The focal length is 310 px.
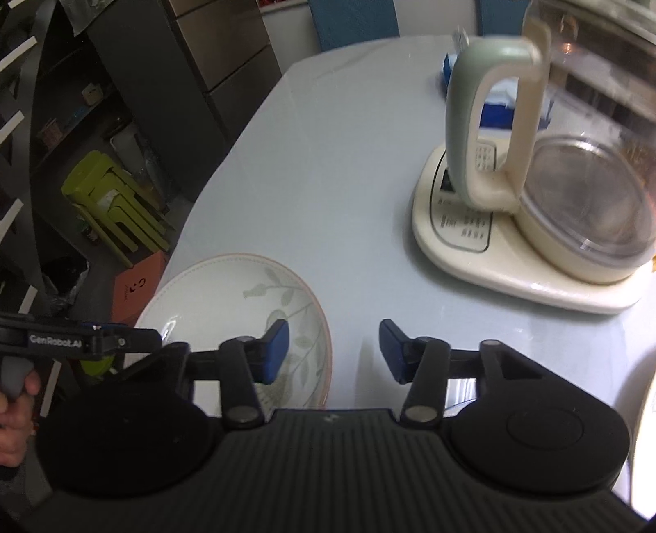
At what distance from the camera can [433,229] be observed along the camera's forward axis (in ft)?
0.736

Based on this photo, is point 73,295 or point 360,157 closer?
point 360,157

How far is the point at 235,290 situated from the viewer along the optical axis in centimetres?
22.8

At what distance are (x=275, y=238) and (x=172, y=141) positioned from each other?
129.4 centimetres

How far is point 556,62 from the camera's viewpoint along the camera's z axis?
3.73 inches

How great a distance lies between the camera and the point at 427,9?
3.205 ft

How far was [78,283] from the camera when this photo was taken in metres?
1.345

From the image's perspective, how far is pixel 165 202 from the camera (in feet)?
5.348

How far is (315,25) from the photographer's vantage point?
1010 mm

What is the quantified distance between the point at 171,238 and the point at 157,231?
0.145 meters

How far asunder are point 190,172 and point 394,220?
1.435 m

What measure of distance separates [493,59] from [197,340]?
11.16 inches

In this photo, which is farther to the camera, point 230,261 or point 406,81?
point 406,81

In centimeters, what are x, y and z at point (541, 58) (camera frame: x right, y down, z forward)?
(10.5, -9.8, 10.2)

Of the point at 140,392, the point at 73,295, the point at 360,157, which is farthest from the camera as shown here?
the point at 73,295

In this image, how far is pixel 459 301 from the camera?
0.221 m

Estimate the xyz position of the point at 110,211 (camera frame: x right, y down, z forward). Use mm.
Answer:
(-982, -184, 1079)
